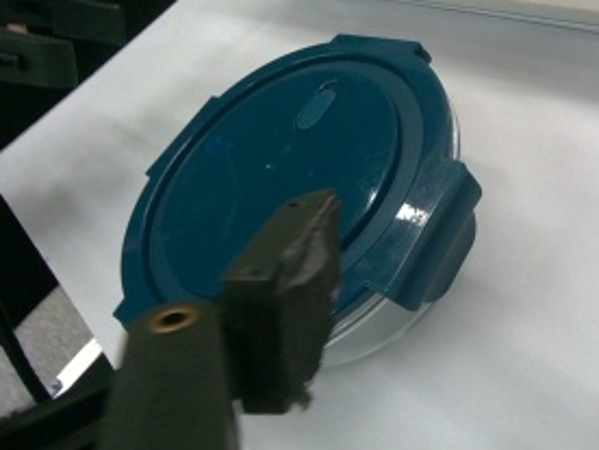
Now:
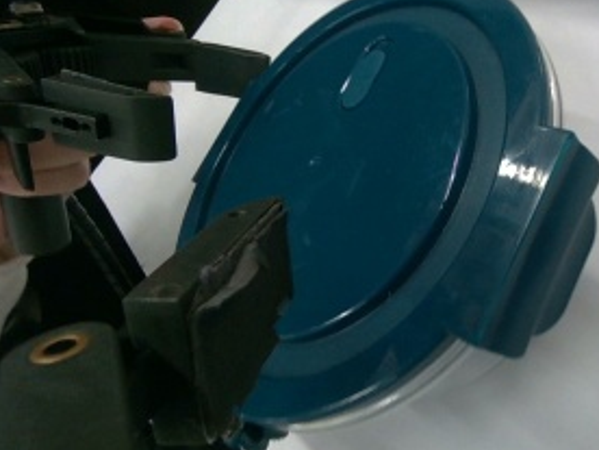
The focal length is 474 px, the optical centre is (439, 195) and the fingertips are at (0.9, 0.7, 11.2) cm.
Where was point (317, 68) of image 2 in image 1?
[279, 95]
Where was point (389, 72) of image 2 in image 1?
[338, 107]
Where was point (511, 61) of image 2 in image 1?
[429, 113]
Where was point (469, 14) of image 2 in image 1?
[403, 75]
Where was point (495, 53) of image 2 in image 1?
[419, 106]
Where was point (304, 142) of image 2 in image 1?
[262, 151]
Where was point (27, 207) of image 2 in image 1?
out of view
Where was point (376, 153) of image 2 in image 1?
[321, 163]
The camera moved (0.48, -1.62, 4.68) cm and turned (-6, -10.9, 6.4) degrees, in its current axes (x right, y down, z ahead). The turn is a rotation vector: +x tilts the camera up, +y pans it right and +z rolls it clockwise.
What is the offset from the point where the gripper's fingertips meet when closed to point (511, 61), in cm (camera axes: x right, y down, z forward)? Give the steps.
In image 1: (429, 113)
Lens distortion: small
With the camera's turn undone = (429, 113) rotated by (6, 10.9, -6.4) degrees = (508, 56)
Disparity in y = 56 − 61 = -5 px, too small to triangulate
Depth by eye ≈ 11.6 cm
Right of the camera = (x − centre x) × depth / focal length = (511 − 439) × 11.6 / 474 = 1.8 cm
Down from the camera = (y − centre y) × depth / focal length = (61 − 195) × 11.6 / 474 = -3.3 cm
From the fingertips = (right, down, depth) − fingertips = (1.8, -3.3, 11.6) − (0.9, 0.7, 11.2) = (0.9, -4.0, 0.4) cm
Would closing now pinch that exact spot? no
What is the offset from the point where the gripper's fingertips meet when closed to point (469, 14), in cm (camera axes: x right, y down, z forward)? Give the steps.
In image 1: (403, 75)
Lens distortion: small
With the camera's turn undone = (403, 75) rotated by (6, 10.9, -6.4) degrees = (477, 20)
Disparity in x = 477 − 469 = 8 px, too small to triangulate
Depth by eye ≈ 13.4 cm
Right of the camera = (x − centre x) × depth / focal length = (469 − 439) × 13.4 / 474 = 0.8 cm
Down from the camera = (y − centre y) × depth / focal length = (14 − 195) × 13.4 / 474 = -5.1 cm
From the fingertips = (right, down, depth) − fingertips = (0.8, -5.1, 13.4) − (0.9, 0.7, 11.2) = (-0.1, -5.8, 2.2) cm
Would closing now pinch that exact spot? no
